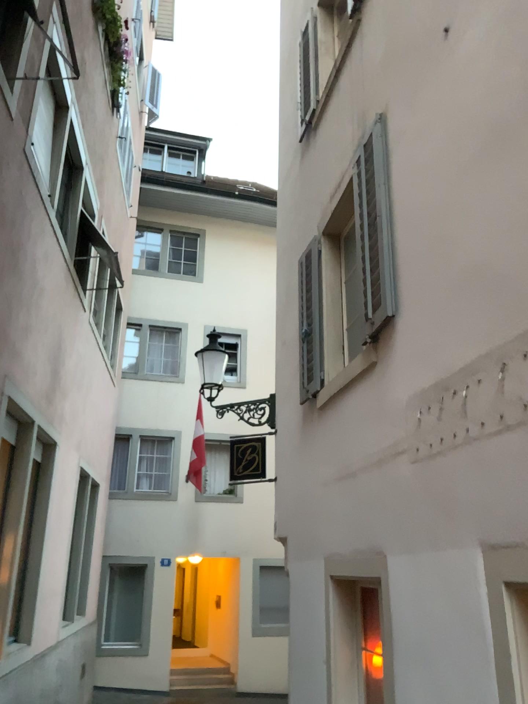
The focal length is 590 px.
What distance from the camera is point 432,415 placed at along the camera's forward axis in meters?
3.06

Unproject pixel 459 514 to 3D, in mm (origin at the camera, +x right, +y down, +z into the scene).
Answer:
(902, 780, 2707)

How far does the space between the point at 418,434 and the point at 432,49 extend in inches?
88.3

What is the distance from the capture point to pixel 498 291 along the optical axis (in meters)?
2.56

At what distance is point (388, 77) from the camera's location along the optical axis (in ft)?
13.5

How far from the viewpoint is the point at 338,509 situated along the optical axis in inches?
173

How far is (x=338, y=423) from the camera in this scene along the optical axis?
4652 mm

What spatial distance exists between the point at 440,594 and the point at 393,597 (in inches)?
22.4

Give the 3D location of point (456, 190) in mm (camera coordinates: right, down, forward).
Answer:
(983, -786, 2990)

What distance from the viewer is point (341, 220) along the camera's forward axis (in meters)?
4.97

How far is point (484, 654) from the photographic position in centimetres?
246

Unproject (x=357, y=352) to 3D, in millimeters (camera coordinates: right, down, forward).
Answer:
(690, 54, 4297)

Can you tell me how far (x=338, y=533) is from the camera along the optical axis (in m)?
4.34

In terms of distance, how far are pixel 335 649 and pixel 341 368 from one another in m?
2.13

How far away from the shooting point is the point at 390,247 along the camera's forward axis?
12.3ft

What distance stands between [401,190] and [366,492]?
77.5 inches

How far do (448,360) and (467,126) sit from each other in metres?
1.17
